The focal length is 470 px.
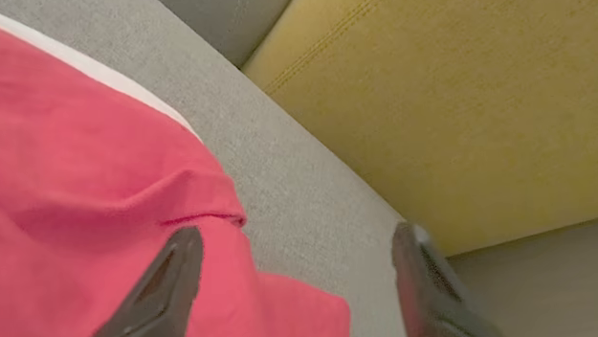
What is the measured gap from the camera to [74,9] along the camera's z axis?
0.262 metres

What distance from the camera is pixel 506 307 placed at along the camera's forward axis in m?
0.464

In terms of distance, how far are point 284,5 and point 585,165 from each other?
309 mm

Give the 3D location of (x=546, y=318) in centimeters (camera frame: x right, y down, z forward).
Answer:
(22.8, 13.8, 42.6)

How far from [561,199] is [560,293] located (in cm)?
9.8

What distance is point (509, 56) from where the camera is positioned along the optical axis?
0.319 meters

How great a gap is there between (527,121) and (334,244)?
16.7 centimetres

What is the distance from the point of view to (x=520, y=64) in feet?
1.051

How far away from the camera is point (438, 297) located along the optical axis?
0.272 ft

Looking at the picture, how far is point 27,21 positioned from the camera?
0.779ft

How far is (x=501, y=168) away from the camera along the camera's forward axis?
15.10 inches

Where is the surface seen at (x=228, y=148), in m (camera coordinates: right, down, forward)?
(-0.044, -0.012, 0.295)

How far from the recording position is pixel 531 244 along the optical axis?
472 millimetres

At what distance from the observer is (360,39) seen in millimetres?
365

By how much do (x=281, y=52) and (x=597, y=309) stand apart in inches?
14.02

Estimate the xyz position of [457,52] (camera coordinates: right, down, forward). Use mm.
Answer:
(109, -79, 331)

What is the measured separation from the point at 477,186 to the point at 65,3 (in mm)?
333

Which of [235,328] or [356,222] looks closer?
[235,328]

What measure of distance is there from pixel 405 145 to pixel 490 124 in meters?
0.068
